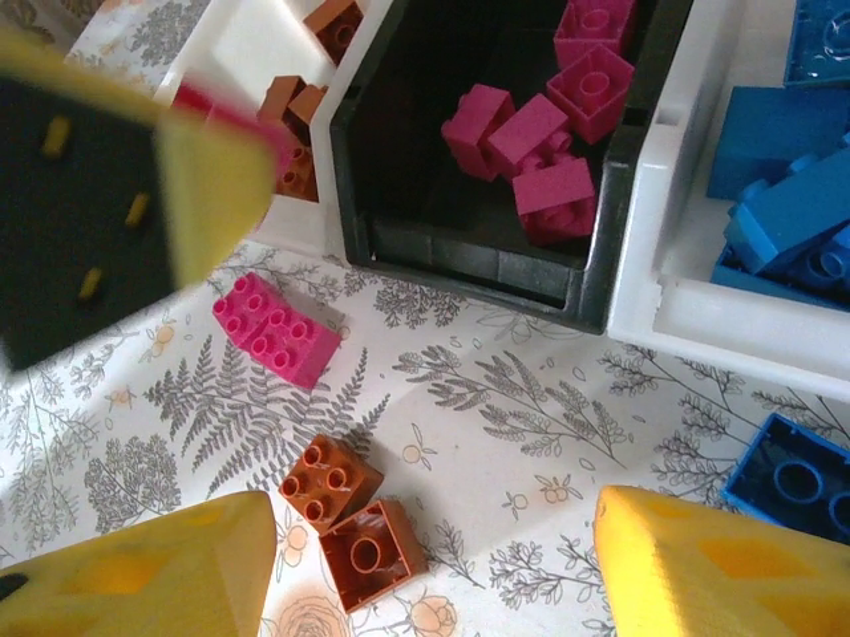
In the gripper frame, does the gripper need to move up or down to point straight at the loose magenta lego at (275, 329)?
down
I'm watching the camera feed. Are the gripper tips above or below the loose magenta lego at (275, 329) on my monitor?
below
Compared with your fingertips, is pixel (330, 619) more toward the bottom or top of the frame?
bottom
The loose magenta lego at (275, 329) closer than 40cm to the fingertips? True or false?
true
